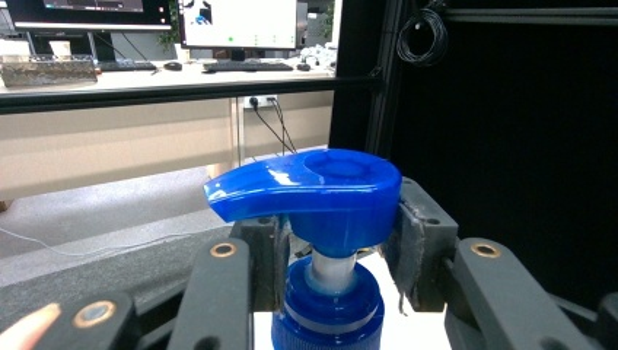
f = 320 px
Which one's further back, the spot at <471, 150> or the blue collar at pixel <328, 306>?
I'd go with the spot at <471, 150>.
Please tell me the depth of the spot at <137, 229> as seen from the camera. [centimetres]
Close to 161 centimetres.
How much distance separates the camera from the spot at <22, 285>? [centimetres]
It's about 125 centimetres away.
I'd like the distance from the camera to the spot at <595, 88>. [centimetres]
Somewhere near 79 centimetres.
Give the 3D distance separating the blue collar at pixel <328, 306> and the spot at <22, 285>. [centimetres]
I get 168 centimetres.
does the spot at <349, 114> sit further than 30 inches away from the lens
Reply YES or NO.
YES
